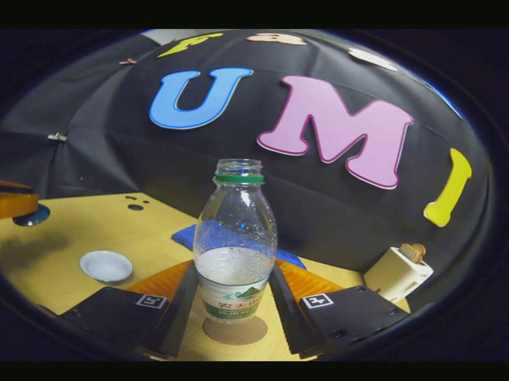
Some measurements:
The picture puts the bottle at (x=236, y=236) at a depth of 11 cm.
